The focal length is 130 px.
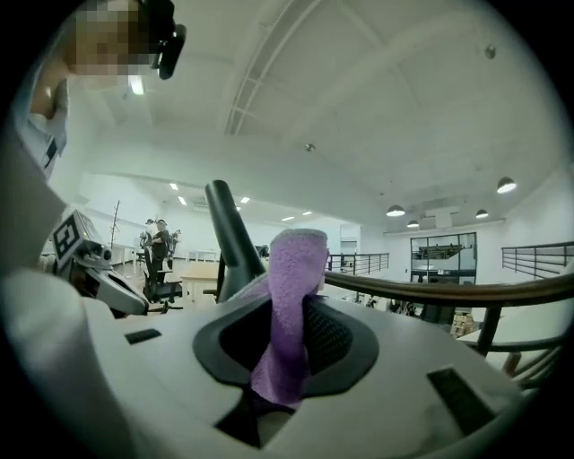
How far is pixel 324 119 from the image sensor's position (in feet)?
7.02

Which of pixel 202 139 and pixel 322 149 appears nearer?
pixel 202 139

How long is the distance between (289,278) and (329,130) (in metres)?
3.14

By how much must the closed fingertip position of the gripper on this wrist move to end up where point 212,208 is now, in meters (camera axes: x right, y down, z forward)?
(-0.110, -0.081, 0.082)

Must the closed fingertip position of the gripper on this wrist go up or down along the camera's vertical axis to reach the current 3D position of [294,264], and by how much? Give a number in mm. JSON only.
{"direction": "up", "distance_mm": 26}

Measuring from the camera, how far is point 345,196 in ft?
12.69

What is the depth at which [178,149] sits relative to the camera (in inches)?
74.12

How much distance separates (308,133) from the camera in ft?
8.18

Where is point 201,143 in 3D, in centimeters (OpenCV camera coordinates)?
(-167.7, -158.6, 208.3)

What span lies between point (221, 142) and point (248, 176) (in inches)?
35.43

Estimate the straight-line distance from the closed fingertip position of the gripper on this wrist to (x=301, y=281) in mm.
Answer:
27

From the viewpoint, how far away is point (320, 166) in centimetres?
337.1

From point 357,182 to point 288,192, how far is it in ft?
7.81

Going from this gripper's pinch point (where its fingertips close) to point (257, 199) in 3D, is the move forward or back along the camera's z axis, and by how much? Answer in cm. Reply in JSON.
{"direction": "forward", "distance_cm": 258.5}

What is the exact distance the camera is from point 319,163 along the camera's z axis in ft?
11.03

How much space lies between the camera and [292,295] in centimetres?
8.5

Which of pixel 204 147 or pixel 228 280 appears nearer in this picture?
pixel 228 280

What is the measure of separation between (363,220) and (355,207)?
68.2 centimetres

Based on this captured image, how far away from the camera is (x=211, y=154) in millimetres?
2191

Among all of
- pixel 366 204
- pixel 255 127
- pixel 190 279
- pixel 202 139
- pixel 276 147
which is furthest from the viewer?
pixel 366 204

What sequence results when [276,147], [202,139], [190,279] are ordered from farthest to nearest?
[276,147], [202,139], [190,279]

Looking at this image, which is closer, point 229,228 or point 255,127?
point 229,228

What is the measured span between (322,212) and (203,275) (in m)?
3.01

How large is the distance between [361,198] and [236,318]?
16.298 ft

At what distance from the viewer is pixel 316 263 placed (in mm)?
97

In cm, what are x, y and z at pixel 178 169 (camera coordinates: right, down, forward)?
(-195.9, -101.1, 191.0)

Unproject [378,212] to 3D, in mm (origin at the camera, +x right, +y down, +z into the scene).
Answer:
(3566, -544, 4821)
